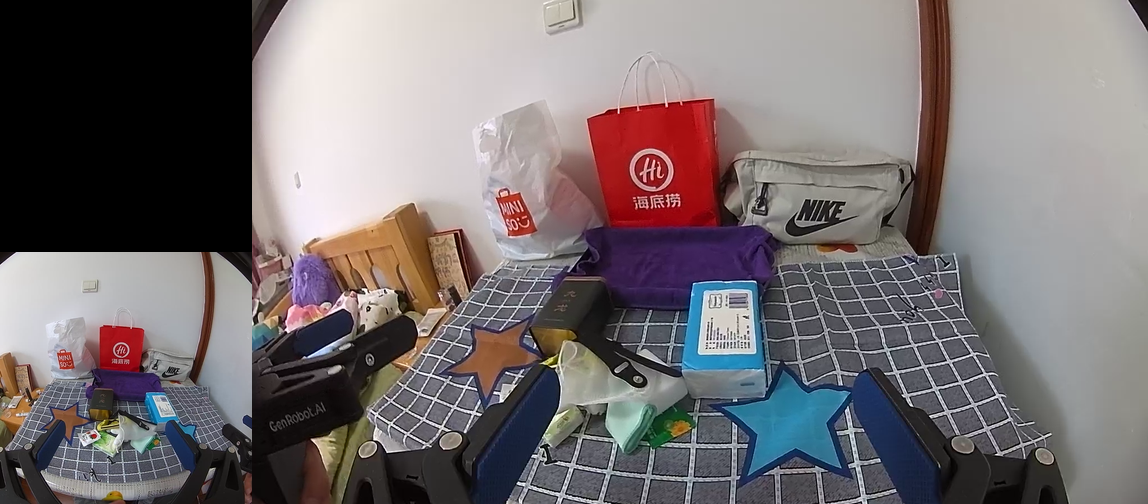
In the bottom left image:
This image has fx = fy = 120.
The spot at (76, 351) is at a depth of 50.4 cm.
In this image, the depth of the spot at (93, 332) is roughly 65.7 cm.
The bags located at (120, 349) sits 61.2 cm from the camera.
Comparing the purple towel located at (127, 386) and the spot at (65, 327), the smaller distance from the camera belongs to the spot at (65, 327).
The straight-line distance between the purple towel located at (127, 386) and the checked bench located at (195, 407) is 36.7 cm.
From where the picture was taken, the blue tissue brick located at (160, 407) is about 41.1 cm away.
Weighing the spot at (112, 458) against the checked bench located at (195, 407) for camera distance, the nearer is the spot at (112, 458).
